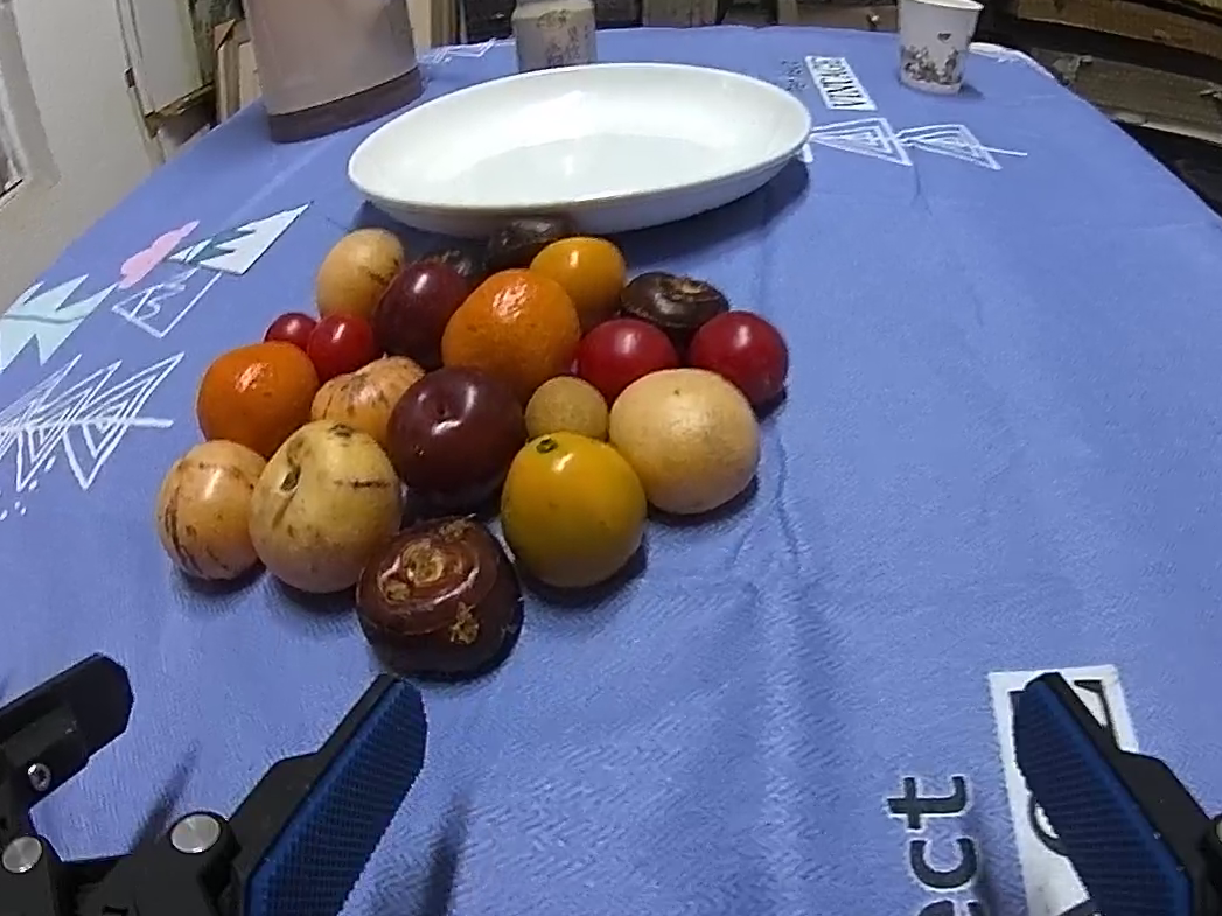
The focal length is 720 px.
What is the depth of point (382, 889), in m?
0.121
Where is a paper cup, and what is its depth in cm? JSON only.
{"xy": [935, 41], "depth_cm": 48.4}
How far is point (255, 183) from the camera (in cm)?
43.5
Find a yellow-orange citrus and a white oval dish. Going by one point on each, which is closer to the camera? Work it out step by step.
Yellow-orange citrus: pixel (570, 508), depth ≈ 16.6 cm
White oval dish: pixel (765, 123), depth ≈ 38.9 cm
Comparison: 16.6 < 38.9
Closer: yellow-orange citrus
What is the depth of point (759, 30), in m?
0.668
